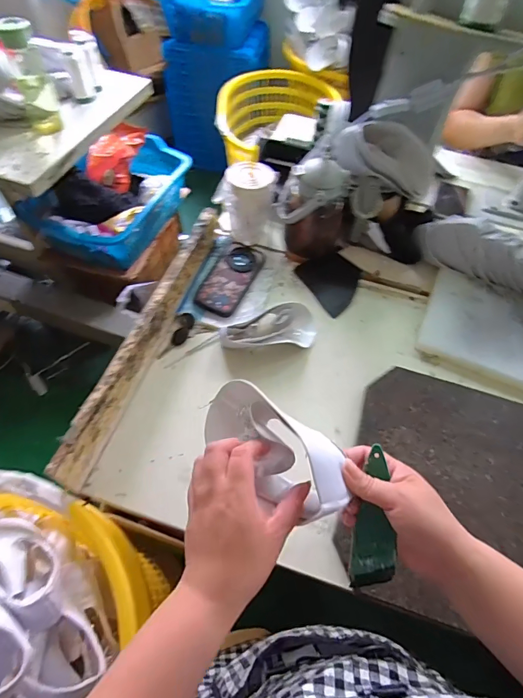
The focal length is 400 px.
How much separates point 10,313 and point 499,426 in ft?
5.43

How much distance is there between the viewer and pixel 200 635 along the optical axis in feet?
0.96

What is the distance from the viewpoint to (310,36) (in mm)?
1498

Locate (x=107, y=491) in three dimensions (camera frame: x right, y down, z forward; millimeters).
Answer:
(-218, 202, 560)

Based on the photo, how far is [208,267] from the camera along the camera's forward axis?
76.5cm

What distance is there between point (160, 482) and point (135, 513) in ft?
0.17

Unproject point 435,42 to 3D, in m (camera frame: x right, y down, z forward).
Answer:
(0.288, -0.506, 0.654)

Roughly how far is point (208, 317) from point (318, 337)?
20.2 centimetres

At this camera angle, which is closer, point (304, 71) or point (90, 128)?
point (90, 128)

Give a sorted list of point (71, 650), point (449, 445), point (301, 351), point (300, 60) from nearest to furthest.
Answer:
point (71, 650) < point (449, 445) < point (301, 351) < point (300, 60)

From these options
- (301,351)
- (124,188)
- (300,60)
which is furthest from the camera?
(300,60)

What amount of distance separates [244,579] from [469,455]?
432mm

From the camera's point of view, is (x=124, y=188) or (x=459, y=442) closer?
(x=459, y=442)

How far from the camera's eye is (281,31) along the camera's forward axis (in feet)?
5.29

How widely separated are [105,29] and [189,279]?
5.036 feet

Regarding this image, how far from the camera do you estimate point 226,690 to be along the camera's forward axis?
0.38 metres

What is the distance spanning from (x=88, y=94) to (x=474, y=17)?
0.92 meters

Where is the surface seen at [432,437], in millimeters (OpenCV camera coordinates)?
(260, 135, 603)

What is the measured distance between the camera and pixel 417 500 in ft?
1.10

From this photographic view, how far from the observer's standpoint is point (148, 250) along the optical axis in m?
1.37

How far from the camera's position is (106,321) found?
1491 mm

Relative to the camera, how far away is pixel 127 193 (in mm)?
1307

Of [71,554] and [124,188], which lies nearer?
[71,554]
